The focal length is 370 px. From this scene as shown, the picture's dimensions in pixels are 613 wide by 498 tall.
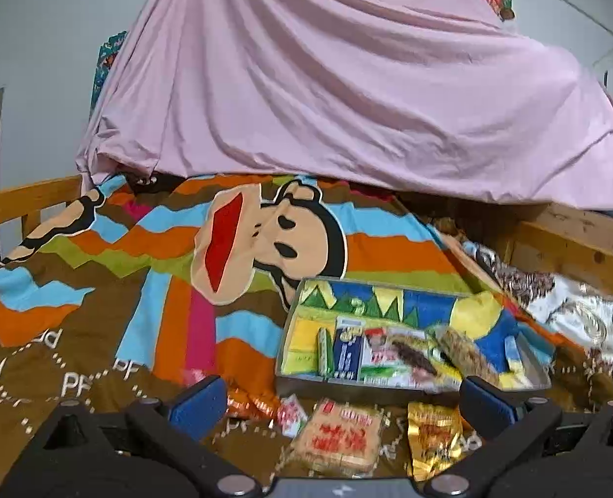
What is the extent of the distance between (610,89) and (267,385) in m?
1.826

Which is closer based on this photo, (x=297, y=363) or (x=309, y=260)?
(x=297, y=363)

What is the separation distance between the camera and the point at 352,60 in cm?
83.2

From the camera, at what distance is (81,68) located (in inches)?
38.73

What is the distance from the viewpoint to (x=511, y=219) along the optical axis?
0.862 m

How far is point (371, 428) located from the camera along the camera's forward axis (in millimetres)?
325

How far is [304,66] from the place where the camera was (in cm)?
86.0

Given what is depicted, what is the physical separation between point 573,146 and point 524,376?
2.125 feet

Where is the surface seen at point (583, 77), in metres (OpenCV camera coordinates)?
(0.766, -0.530, 0.734)

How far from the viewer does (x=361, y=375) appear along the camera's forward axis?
41.9 centimetres

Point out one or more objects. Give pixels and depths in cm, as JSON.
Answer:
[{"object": "striped cartoon-monkey blanket", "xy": [144, 264], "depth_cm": 53.2}]

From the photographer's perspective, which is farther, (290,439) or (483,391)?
(290,439)

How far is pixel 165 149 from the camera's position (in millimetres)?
881

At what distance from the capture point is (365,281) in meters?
0.647

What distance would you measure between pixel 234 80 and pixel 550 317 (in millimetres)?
919

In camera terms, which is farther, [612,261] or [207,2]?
[207,2]

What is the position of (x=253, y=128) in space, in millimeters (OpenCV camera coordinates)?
(-137, -302, 876)

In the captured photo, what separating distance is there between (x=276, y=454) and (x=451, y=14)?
1233 millimetres
